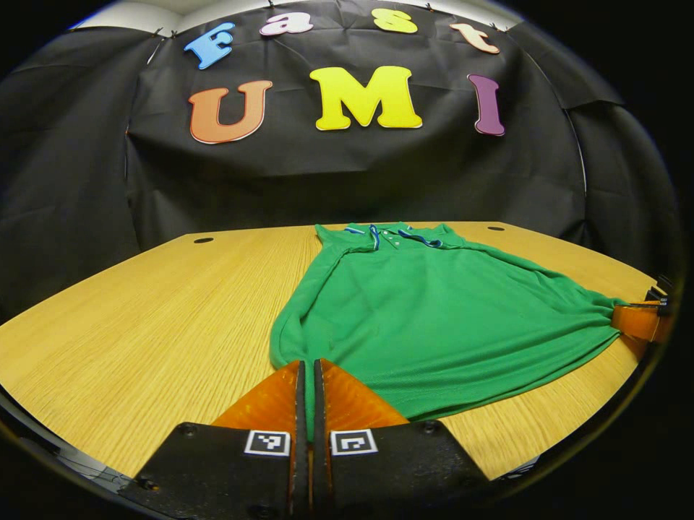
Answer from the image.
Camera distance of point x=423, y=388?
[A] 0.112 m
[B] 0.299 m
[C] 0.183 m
A
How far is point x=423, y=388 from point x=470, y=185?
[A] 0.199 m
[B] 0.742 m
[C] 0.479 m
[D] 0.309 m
B
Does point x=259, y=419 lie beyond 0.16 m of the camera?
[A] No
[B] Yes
A
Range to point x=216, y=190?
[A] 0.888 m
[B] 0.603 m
B
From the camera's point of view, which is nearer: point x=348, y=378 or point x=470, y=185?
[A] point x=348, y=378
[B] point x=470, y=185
A
